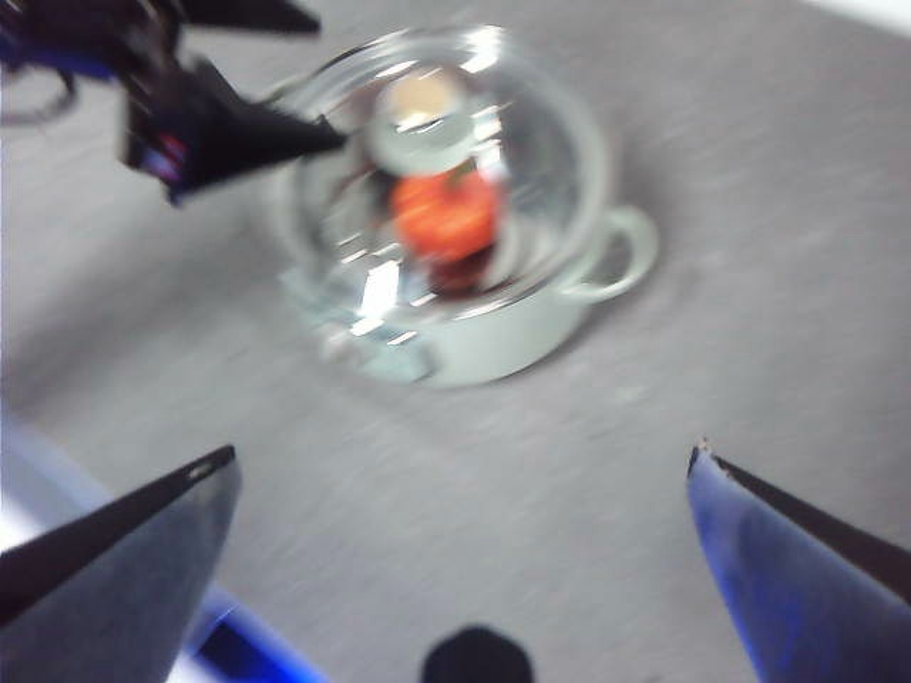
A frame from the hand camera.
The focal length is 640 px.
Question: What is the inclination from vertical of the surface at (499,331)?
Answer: 4°

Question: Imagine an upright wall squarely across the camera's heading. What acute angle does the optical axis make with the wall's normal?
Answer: 66°

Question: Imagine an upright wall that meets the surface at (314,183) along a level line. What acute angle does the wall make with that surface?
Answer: 12°

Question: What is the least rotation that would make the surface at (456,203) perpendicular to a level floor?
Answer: 68°

